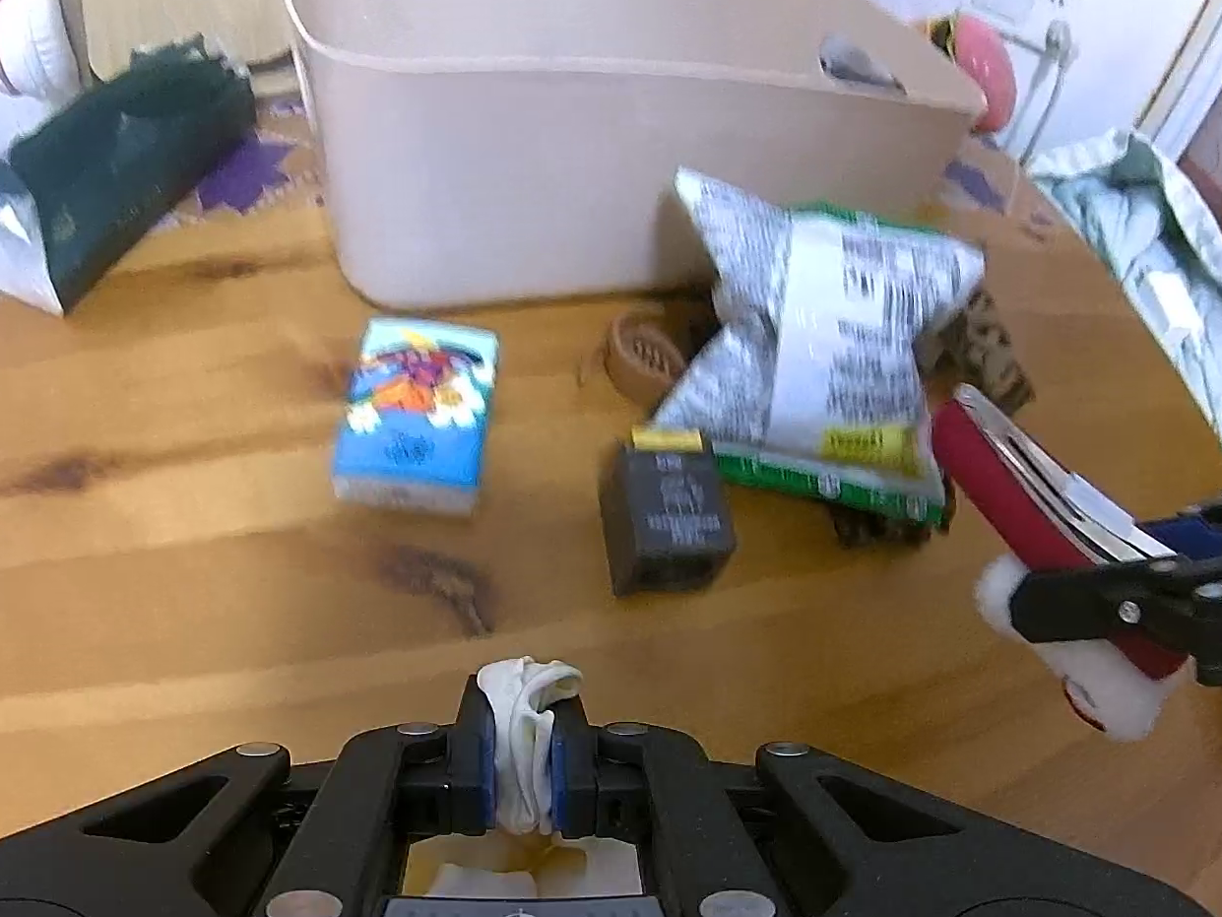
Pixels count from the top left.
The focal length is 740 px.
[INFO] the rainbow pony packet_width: 4.8 centimetres
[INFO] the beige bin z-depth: 19.5 centimetres
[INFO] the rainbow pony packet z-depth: 23.9 centimetres
